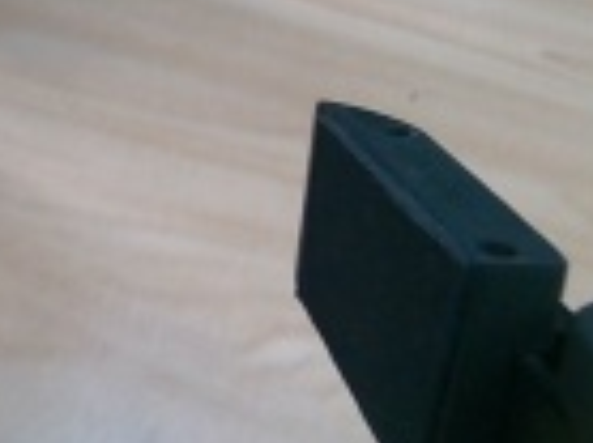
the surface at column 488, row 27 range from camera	30.4 cm
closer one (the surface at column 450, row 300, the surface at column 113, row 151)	the surface at column 450, row 300
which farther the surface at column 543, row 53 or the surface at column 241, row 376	the surface at column 543, row 53
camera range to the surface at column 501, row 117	27.3 cm
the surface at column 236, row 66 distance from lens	26.2 cm
